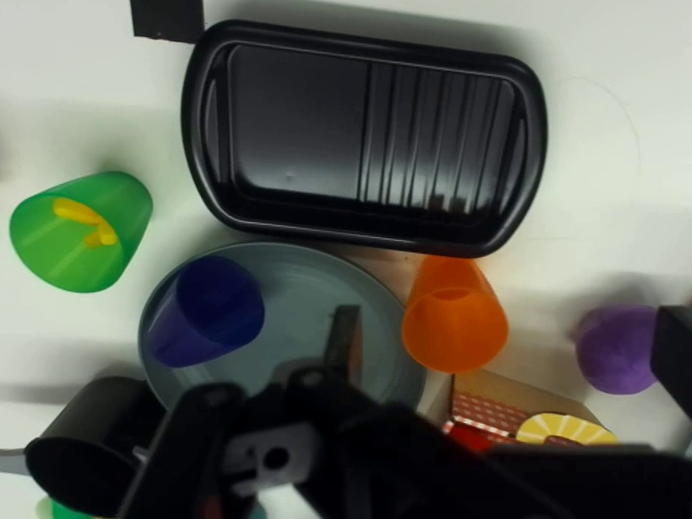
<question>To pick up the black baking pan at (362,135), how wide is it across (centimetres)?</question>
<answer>14.9 cm</answer>
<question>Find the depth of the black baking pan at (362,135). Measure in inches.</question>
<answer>16.0 in</answer>
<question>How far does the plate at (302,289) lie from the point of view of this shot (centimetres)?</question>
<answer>47.4 cm</answer>
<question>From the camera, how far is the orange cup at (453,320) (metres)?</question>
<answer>0.458 m</answer>
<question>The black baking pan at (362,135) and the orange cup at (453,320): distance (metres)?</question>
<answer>0.170 m</answer>
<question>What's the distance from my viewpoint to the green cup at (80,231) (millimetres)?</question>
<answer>422 mm</answer>
